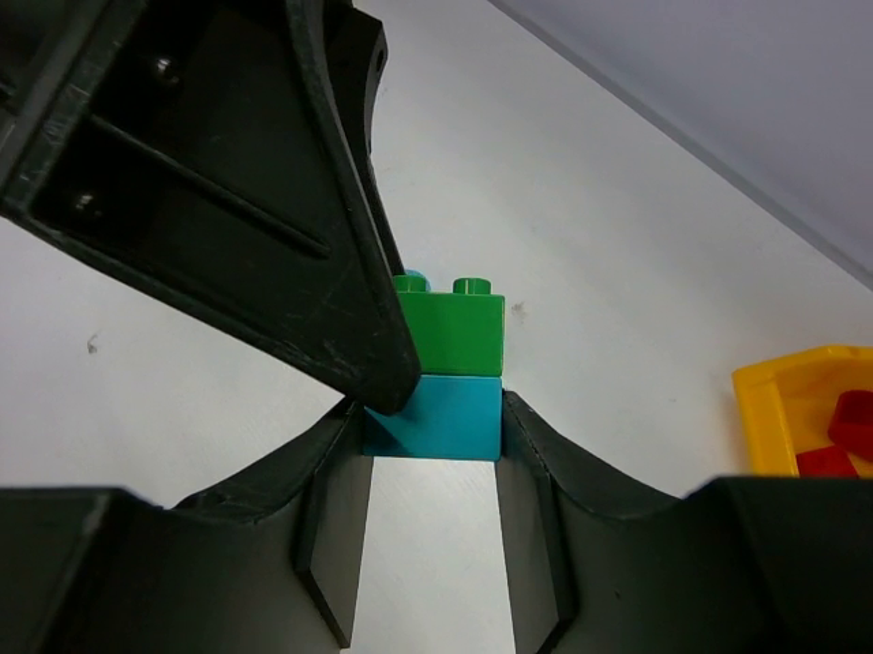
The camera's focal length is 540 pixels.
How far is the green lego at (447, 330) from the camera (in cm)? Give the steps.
True size ≈ 1.9 cm
Edges: (446, 373), (449, 293)
Size in pixels = √((449 - 446)² + (373 - 293)²) = 80 px
Depth = focal length × true size / size in pixels = 540 × 1.9 / 80 = 12.8 cm
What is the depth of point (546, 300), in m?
0.458
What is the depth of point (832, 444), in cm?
39.8
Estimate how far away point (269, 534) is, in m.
0.059
